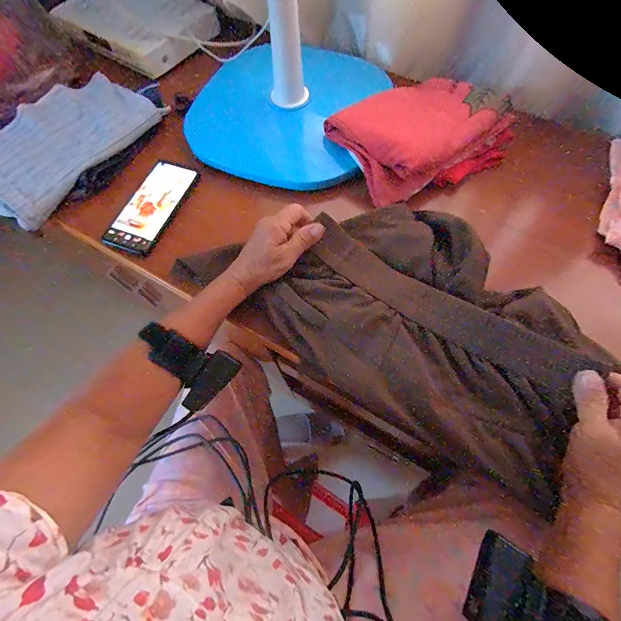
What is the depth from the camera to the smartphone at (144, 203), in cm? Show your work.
Edges: (184, 166), (121, 250)
True span parallel to the image plane ≈ 15.3 cm
Apparent span = √((184 - 121)² + (250 - 166)²) = 105 px
Focal length ≈ 320 px
Depth = focal length × true span / apparent span = 320 × 15.3 / 105 = 46.6 cm
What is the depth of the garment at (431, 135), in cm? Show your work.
Edges: (349, 152), (507, 99)
True span parallel to the image plane ≈ 23.6 cm
Apparent span = √((507 - 349)² + (152 - 99)²) = 167 px
Depth = focal length × true span / apparent span = 320 × 23.6 / 167 = 45.2 cm
